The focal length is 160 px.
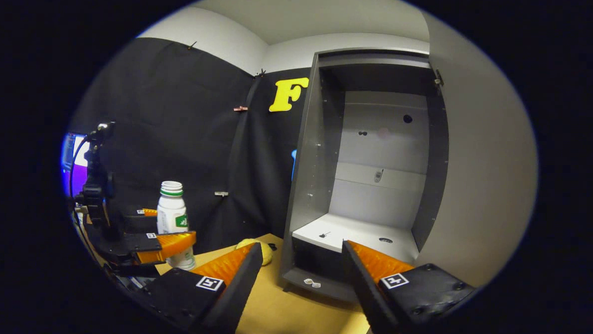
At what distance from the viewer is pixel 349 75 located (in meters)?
0.46

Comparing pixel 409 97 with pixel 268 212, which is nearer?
pixel 409 97

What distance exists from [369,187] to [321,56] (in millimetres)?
569

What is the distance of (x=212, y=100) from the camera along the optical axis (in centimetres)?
98.3

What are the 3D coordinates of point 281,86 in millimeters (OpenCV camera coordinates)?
(-120, -726, 1128)

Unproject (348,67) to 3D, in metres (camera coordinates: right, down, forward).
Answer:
(0.157, -0.355, 0.393)

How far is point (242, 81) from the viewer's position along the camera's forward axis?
120.8 cm

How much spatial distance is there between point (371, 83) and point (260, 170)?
848mm

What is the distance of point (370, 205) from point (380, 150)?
0.24m

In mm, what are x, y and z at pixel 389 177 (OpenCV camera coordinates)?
(338, 39, 514)

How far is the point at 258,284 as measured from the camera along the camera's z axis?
451 millimetres

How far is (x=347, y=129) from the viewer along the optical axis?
62.3cm

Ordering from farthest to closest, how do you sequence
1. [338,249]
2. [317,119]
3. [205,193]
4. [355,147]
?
[205,193], [355,147], [317,119], [338,249]

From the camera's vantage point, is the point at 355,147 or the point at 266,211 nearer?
the point at 355,147

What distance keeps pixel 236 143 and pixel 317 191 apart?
87.1 centimetres

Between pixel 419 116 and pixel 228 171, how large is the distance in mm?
1201

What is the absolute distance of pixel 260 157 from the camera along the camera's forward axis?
1054 millimetres

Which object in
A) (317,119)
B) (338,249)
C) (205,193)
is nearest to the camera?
(338,249)

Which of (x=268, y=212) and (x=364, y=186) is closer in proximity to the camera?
(x=364, y=186)

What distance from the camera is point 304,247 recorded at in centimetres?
47.6

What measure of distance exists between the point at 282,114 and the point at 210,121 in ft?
1.71

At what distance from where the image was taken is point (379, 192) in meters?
0.53

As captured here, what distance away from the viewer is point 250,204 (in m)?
1.03
